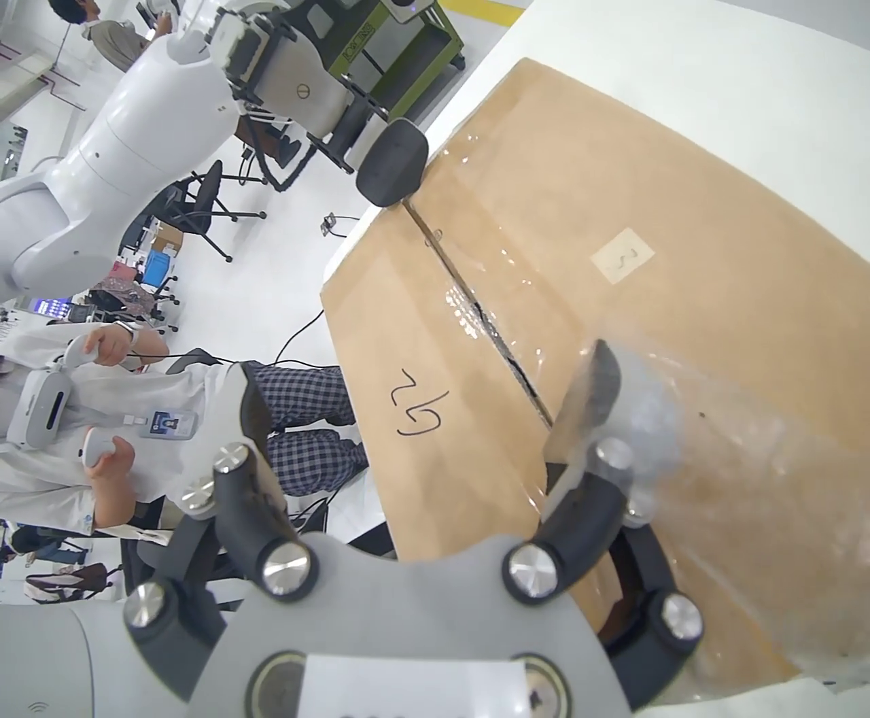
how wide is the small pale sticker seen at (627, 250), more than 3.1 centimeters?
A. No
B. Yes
A. No

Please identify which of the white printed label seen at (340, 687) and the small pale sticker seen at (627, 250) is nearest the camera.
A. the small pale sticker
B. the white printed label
B. the white printed label

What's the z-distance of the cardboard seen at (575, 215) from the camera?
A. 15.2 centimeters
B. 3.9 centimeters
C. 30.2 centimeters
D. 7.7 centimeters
A. 15.2 centimeters

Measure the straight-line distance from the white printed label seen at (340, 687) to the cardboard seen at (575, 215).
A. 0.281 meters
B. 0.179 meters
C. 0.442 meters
B. 0.179 meters

